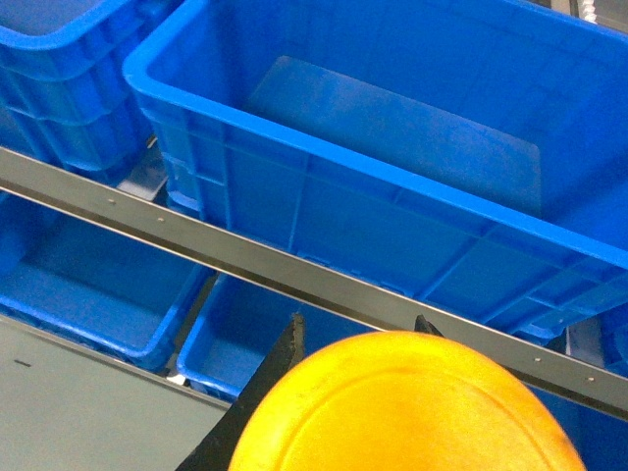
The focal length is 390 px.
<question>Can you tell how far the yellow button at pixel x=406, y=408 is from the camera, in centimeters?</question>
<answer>~7.5 cm</answer>
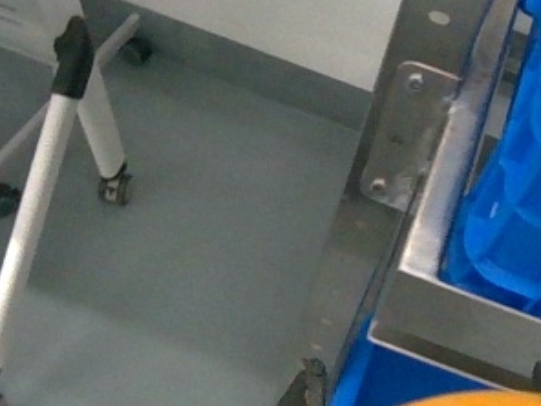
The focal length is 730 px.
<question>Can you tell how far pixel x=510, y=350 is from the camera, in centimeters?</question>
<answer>~40.5 cm</answer>
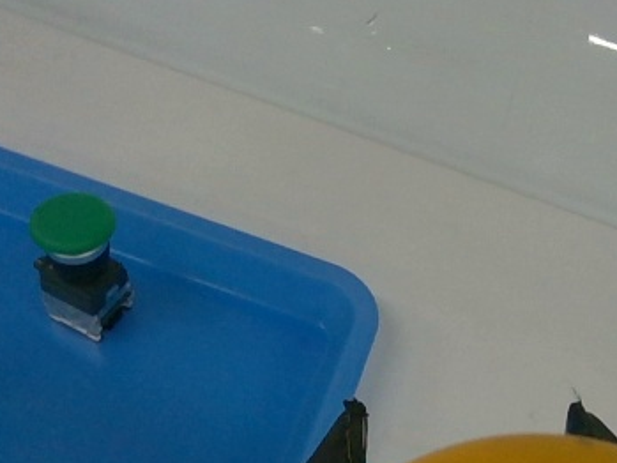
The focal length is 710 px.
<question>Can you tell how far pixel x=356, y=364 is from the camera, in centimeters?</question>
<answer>~35.9 cm</answer>
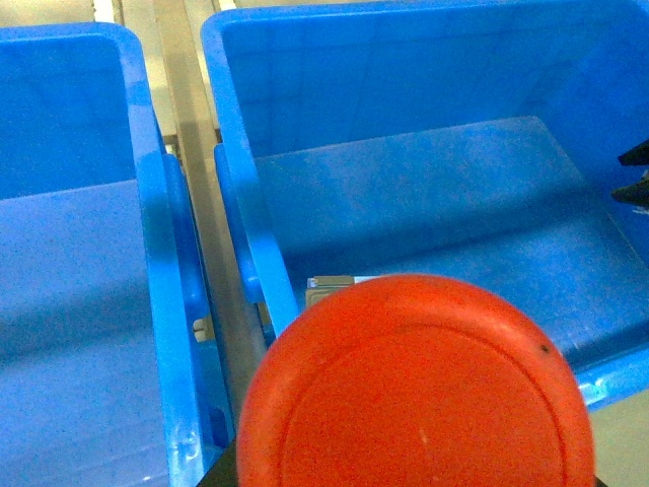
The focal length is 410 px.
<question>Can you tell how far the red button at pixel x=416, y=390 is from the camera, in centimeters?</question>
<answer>~7.1 cm</answer>
